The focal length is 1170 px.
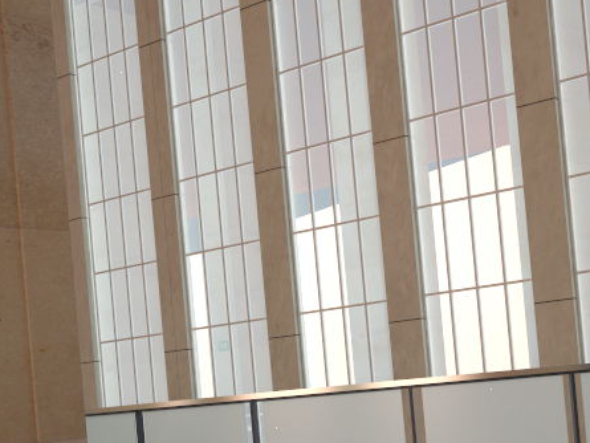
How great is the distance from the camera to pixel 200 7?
26949 mm

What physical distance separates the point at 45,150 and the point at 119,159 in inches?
657

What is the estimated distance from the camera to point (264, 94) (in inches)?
995

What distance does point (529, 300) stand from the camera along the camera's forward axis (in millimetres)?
20692

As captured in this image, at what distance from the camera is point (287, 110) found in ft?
82.0

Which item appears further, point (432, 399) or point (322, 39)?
point (322, 39)

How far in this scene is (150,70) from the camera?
27.8 meters

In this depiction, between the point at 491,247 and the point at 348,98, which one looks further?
the point at 348,98

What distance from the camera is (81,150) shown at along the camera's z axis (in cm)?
2965

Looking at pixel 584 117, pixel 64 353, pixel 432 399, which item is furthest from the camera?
pixel 584 117

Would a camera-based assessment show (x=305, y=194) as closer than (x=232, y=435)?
No

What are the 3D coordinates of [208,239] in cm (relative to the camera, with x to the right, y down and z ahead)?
(-189, 42, 2646)

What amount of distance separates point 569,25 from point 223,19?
8636 mm

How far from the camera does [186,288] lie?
26.8 m

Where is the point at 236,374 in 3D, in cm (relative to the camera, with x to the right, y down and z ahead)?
(-128, 334, 2567)

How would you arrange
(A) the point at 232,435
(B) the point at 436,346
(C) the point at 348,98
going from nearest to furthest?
(A) the point at 232,435
(B) the point at 436,346
(C) the point at 348,98

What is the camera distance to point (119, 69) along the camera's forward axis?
28772 millimetres

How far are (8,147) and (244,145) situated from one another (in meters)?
14.2

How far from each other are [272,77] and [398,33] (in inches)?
130

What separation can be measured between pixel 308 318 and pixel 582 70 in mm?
7717

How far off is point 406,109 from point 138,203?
8.00 meters

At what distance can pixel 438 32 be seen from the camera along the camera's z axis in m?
22.4

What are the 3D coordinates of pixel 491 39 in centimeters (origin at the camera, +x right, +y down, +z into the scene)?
(357, -330, 2162)
